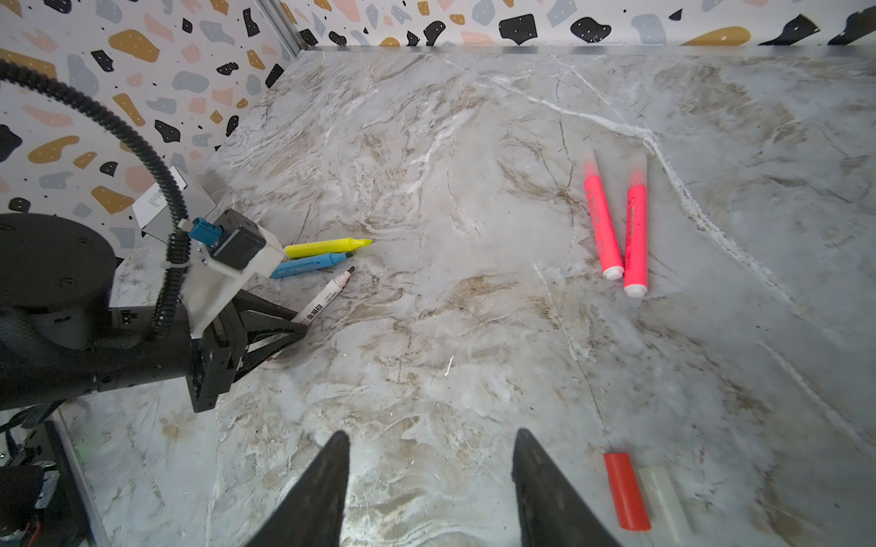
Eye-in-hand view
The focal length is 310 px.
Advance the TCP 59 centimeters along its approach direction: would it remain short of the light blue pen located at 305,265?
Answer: no
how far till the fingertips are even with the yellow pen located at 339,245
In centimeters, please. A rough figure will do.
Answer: roughly 27 centimeters
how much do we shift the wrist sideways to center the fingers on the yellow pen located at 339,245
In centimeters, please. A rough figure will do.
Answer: 11 centimeters left
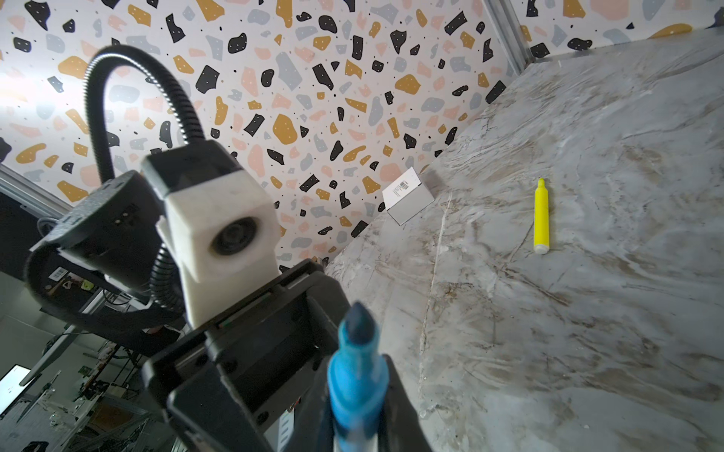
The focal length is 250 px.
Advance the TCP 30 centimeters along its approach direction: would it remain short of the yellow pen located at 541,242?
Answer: no
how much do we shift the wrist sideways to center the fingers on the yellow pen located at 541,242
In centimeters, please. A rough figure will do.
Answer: 22 centimeters right
